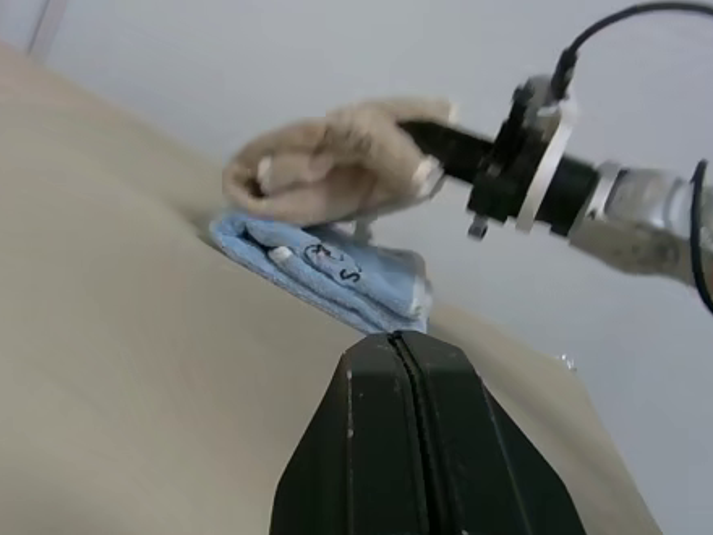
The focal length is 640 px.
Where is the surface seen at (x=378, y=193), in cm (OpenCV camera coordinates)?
(1.4, -4.8, 41.9)

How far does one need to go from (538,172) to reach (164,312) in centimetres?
23.3

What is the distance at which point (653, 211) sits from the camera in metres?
0.368

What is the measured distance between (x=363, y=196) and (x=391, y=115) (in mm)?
55

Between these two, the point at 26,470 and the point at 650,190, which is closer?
the point at 26,470

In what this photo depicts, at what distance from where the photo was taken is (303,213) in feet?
1.397

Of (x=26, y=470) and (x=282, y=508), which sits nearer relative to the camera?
(x=282, y=508)

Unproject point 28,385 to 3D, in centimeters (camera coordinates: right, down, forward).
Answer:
(-10.4, 3.7, 19.4)

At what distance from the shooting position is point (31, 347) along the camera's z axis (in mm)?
213

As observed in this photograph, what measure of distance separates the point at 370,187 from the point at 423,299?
8.4 cm

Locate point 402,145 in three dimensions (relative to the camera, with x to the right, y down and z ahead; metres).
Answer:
(0.028, -0.076, 0.401)

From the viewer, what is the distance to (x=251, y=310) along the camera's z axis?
1.173ft

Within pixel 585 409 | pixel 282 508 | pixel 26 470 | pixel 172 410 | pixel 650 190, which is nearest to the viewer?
pixel 282 508

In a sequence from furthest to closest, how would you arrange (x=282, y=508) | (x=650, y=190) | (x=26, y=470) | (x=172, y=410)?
1. (x=650, y=190)
2. (x=172, y=410)
3. (x=26, y=470)
4. (x=282, y=508)

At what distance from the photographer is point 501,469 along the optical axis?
2.52 inches

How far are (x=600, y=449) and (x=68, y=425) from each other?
369 mm

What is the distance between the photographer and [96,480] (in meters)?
0.170

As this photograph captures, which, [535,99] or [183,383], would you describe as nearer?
[183,383]

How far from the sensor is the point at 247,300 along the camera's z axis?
14.52 inches

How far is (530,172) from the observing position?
0.389 m

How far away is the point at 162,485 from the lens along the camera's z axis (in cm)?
18.1

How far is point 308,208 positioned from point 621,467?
272mm

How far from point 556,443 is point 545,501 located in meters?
0.375
